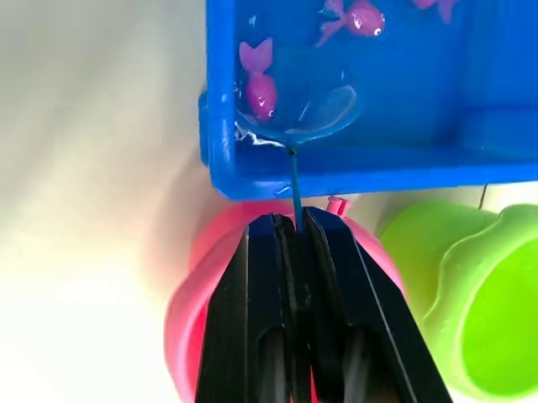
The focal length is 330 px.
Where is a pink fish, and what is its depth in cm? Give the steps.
Location: (256, 59)
Opposite edges: (255, 48), (262, 120)
Apparent size = sqrt((262 - 255)^2 + (120 - 48)^2) = 72 px
Real size ≈ 3.8 cm
Depth = focal length * real size / apparent size = 330 * 3.8 / 72 = 17.4 cm
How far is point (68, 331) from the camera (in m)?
0.201
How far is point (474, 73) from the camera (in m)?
0.219
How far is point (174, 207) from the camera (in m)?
0.204
